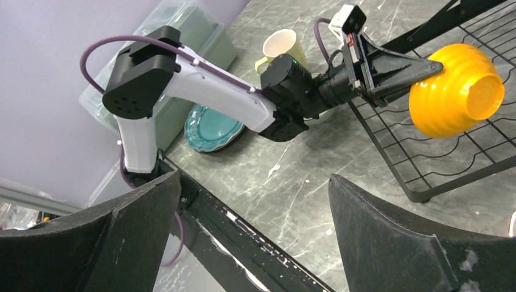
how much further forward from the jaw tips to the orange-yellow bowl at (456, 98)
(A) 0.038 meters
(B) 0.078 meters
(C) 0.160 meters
C
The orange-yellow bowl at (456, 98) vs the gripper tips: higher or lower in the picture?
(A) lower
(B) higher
B
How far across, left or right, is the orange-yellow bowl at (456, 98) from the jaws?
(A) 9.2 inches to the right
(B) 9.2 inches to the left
A
